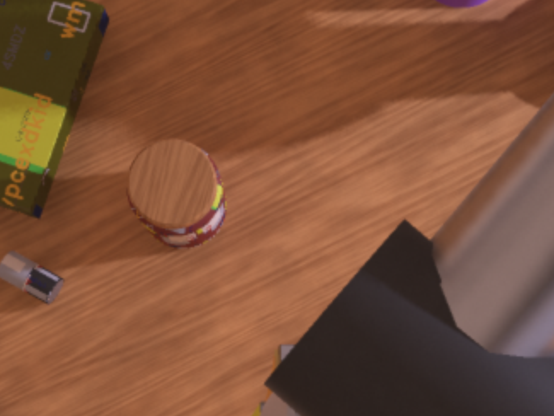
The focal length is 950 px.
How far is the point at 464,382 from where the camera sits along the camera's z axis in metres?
0.314

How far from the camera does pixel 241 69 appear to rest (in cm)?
88.5

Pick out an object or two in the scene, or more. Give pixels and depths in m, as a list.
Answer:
- jar (176, 193): 0.758 m

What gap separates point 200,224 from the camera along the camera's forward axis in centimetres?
77.3

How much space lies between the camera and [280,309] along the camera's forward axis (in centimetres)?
84.4
